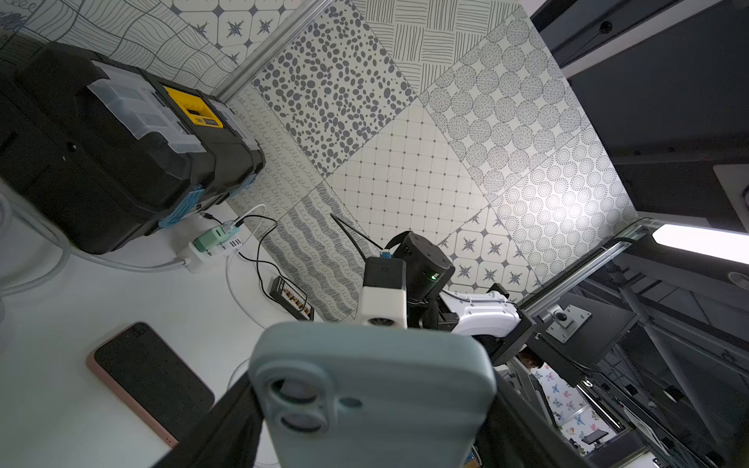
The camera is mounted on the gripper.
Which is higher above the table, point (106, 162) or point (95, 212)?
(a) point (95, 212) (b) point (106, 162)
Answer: (b) point (106, 162)
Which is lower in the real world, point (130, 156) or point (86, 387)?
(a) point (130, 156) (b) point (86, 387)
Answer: (b) point (86, 387)
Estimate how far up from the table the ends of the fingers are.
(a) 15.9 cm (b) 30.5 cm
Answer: (b) 30.5 cm
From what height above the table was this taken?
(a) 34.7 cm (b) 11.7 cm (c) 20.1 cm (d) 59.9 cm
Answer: (a) 34.7 cm
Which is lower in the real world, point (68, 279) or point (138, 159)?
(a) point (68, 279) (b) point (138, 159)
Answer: (a) point (68, 279)
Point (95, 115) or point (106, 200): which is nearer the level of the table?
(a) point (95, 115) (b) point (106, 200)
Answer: (b) point (106, 200)
